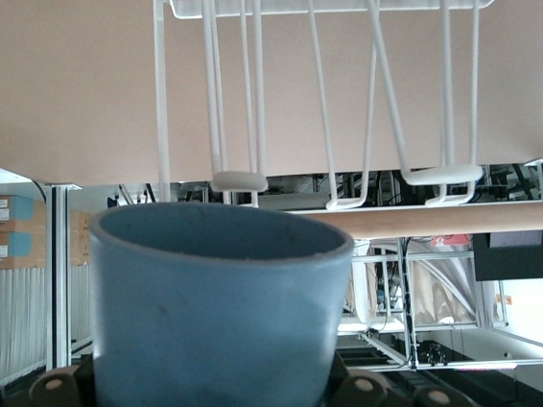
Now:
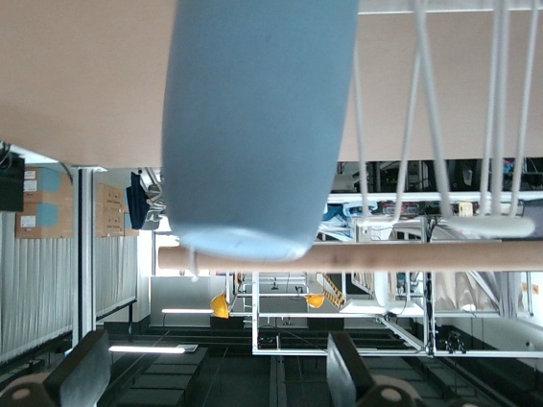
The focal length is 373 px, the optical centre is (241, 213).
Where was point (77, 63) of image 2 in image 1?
[49, 69]
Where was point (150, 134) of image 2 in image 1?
[124, 147]
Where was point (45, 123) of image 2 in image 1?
[17, 136]
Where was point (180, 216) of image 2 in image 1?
moved
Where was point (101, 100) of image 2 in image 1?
[74, 109]
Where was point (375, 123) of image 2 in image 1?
[344, 130]
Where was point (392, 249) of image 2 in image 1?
[358, 214]
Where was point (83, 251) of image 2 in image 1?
[58, 272]
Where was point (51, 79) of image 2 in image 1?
[23, 86]
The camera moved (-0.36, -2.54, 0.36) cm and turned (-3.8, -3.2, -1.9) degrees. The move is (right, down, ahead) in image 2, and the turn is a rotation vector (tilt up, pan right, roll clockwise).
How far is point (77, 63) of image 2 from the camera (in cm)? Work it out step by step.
Match in image 1: (49, 69)
Lens distortion: small
With the camera's turn undone = (49, 69) rotated by (3.8, 3.2, 1.9) degrees = (75, 38)
Parallax in y = 38 − 63 = -25 px
Pixels from centre = 38 − 213 = -175 px
Depth = (focal length × move down − pixels from centre × move ahead) / parallax = (373 × (-2.54) − (-175) × 0.36) / (-25) = (-947.42 − (-63)) / (-25) = -884.42 / (-25) = 35.4 cm
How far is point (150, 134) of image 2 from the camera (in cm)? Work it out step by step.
Match in image 1: (124, 147)
Lens distortion: small
With the camera's turn undone = (124, 147) rotated by (3.8, 3.2, 1.9) degrees = (148, 119)
Parallax in y = 119 − 134 = -15 px
Pixels from centre = 119 − 213 = -94 px
Depth = (focal length × move down − pixels from centre × move ahead) / parallax = (373 × (-2.54) − (-94) × 0.36) / (-15) = (-947.42 − (-33.84)) / (-15) = -913.58 / (-15) = 60.9 cm
